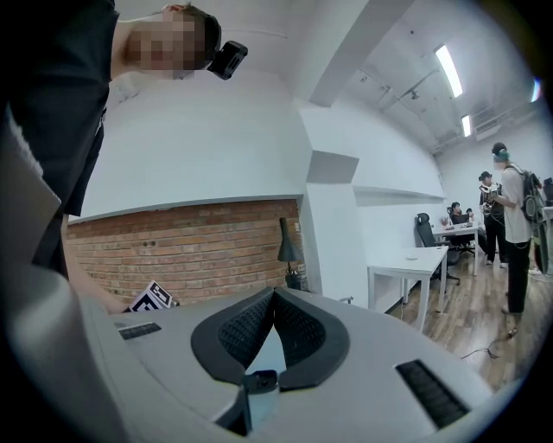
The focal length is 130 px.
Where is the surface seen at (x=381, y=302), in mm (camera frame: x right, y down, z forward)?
(1115, 869, 1041)

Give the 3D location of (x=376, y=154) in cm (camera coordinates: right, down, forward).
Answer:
(112.2, -75.4, 117.5)

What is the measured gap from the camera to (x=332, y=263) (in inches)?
29.90

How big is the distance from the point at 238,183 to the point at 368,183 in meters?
1.101

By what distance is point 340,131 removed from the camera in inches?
30.70

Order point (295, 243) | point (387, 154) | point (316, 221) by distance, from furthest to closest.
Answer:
point (387, 154) > point (295, 243) > point (316, 221)

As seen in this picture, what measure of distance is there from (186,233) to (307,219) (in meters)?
0.799

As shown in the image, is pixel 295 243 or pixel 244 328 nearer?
pixel 244 328

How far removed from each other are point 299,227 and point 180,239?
82.7cm

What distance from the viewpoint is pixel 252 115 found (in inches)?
34.12

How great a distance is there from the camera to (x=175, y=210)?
2.456ft

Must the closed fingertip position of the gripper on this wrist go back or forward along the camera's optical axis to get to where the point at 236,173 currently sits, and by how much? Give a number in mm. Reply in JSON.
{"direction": "forward", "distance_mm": 657}

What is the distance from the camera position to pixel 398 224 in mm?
1290

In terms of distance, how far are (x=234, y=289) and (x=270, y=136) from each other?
1.097 metres

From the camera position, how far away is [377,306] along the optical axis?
101.7cm

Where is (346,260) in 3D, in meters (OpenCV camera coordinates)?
(0.461, 0.257, 0.787)

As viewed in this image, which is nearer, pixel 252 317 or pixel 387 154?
pixel 252 317

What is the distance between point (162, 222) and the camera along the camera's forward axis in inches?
28.05

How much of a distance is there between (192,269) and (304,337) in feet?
2.941

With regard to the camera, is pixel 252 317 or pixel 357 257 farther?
pixel 357 257

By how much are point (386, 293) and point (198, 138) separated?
2.251m

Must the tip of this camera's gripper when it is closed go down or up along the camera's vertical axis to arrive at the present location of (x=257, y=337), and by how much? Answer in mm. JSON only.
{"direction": "down", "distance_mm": 36}

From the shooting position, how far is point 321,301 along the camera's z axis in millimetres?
80

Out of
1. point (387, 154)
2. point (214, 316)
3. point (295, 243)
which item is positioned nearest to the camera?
point (214, 316)

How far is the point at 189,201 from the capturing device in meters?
0.675

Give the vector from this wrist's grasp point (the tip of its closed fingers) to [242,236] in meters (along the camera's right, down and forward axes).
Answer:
(-0.221, 0.049, 0.735)

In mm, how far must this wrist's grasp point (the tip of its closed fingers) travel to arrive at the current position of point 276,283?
829
